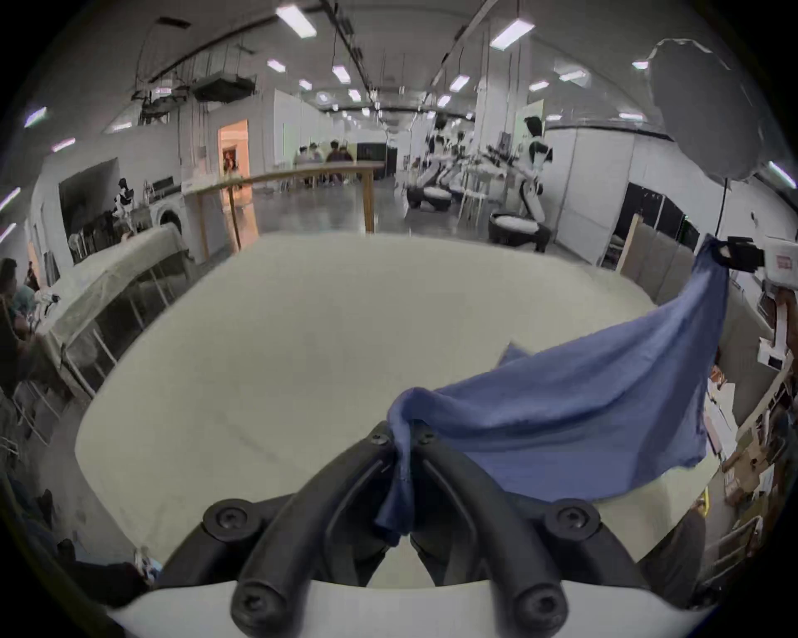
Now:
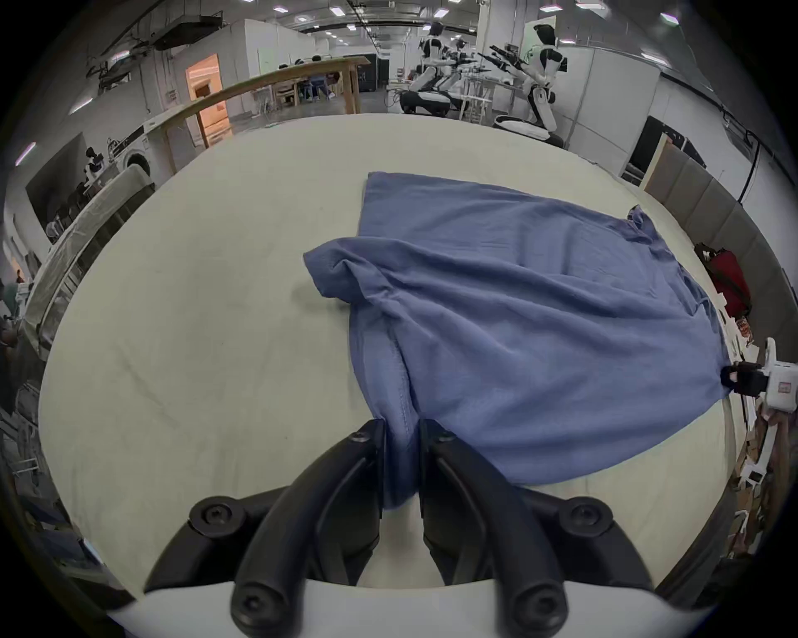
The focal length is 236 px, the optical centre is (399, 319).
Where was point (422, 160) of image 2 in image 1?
[431, 305]
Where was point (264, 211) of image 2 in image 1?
[331, 346]
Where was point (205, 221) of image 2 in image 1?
[282, 340]
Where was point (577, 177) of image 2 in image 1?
[548, 294]
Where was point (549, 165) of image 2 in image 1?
[526, 287]
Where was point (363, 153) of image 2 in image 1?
[390, 295]
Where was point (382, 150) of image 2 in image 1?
[403, 294]
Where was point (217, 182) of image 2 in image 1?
[277, 299]
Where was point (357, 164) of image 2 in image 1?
[388, 309]
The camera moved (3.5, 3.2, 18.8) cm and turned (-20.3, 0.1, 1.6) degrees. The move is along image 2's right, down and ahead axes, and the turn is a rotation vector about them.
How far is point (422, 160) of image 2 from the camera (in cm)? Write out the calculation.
Same point in image 1: (431, 305)
Lens distortion: too large to triangulate
Depth: about 33.2 cm
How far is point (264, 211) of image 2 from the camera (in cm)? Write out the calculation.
Same point in image 1: (331, 346)
Lens distortion: too large to triangulate
Depth: about 24.1 cm
